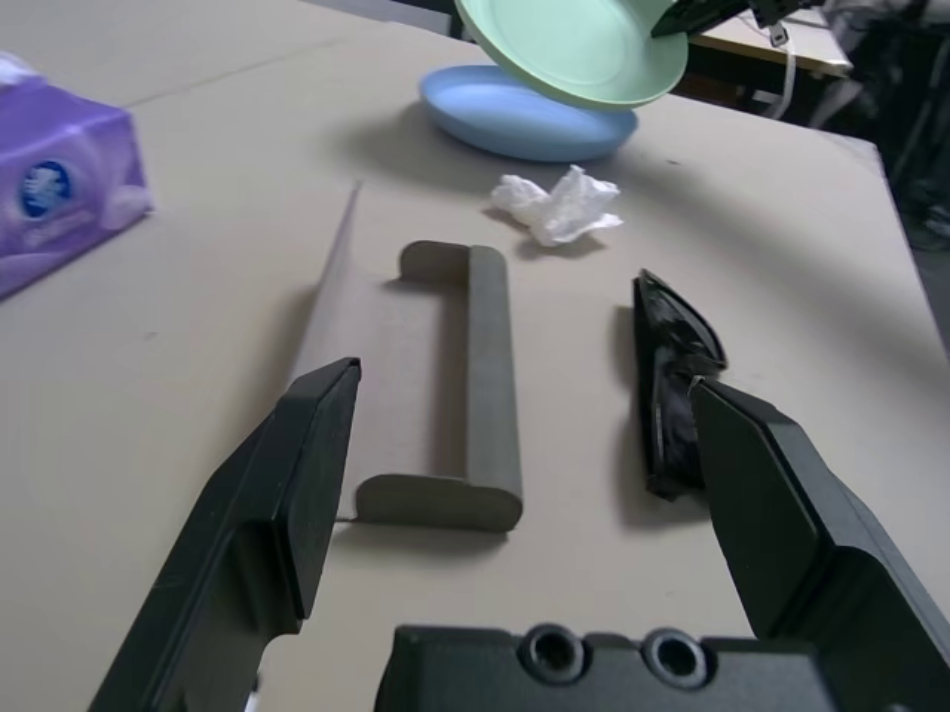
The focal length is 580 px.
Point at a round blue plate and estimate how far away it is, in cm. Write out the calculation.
Location: (521, 116)
Endpoints: (420, 85), (614, 149)
Span in pixels = √((614 − 420)² + (149 − 85)²) = 204 px
Physical span ≈ 17.2 cm
Distance from the camera = focal length × physical span ÷ span in pixels = 580 × 17.2 ÷ 204 = 48.9 cm
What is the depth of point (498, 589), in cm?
19.7
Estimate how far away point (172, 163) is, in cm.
38.1
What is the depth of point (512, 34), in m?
0.430
